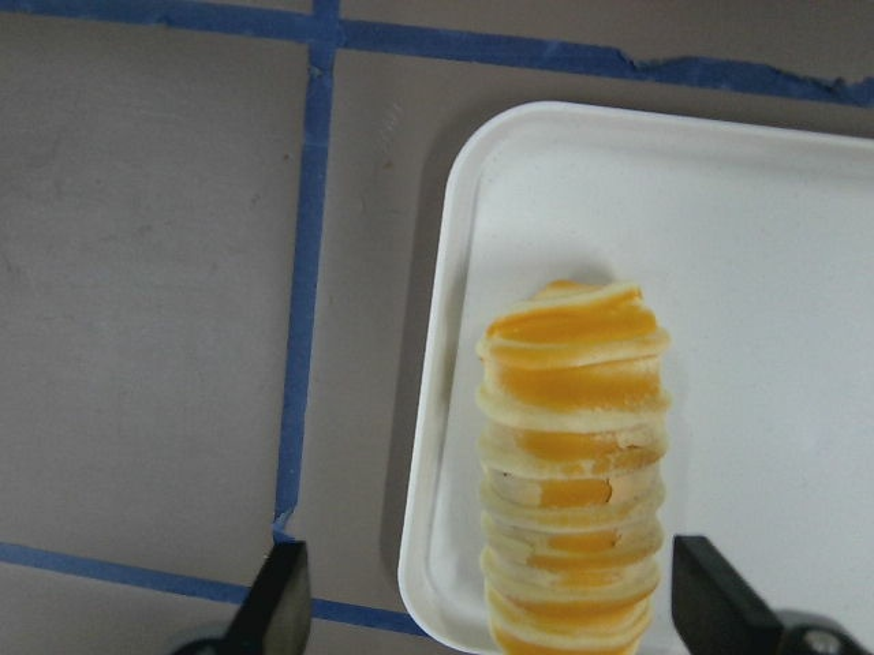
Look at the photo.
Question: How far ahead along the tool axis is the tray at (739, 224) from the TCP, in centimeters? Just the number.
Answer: 7.3

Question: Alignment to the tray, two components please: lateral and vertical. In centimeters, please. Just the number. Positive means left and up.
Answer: (-9.4, 8.9)

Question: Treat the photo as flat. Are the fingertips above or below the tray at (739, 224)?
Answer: below

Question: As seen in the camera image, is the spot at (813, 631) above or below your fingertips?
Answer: below

